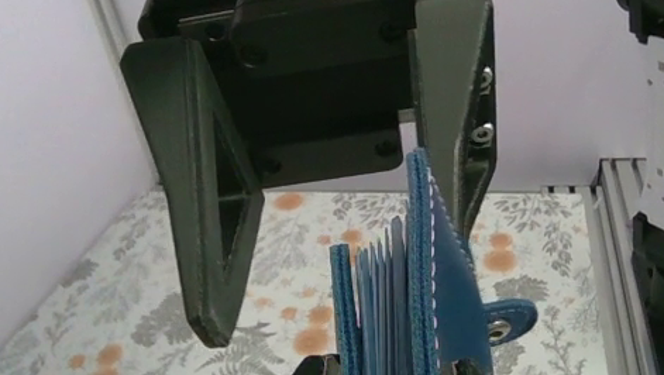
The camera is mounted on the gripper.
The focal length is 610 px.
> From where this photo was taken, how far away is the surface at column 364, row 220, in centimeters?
Roughly 87.2cm.
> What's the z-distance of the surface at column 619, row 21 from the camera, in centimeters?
That's 76.8cm.
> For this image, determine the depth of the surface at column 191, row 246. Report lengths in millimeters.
The depth is 146mm.
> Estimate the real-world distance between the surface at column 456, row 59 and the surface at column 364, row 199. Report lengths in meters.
Around 0.769m, point to point.
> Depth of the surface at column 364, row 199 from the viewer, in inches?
Approximately 35.9in.
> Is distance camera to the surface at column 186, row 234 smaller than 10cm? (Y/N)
N
